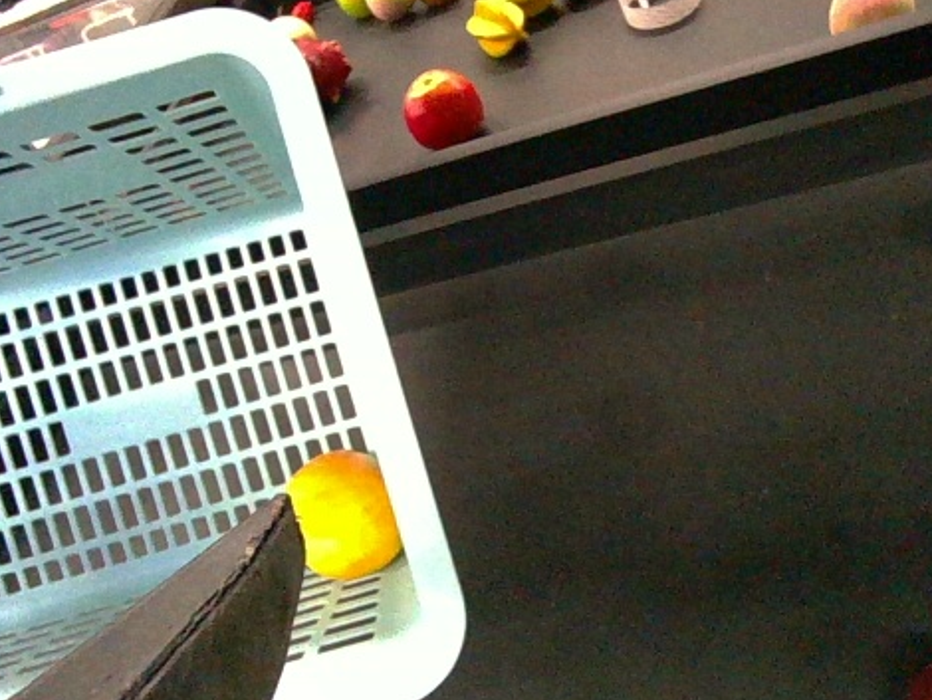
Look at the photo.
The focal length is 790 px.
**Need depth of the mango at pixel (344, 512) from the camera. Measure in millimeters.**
404 mm

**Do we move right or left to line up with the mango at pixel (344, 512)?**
left

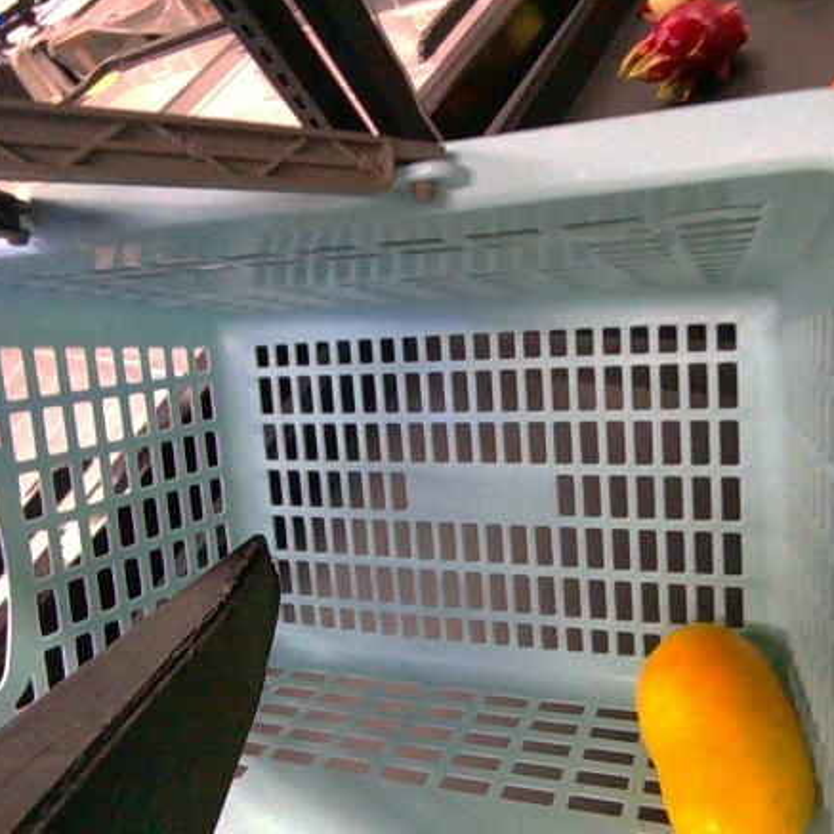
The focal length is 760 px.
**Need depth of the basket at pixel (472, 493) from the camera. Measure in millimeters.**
420 mm

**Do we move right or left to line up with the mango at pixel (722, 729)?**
right

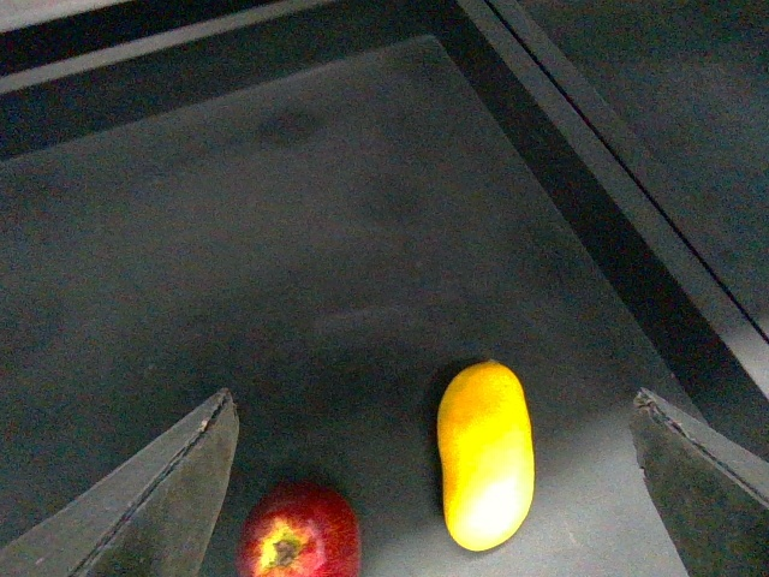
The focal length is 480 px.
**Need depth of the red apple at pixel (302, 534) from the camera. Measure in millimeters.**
265 mm

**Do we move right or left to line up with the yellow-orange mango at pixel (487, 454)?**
right

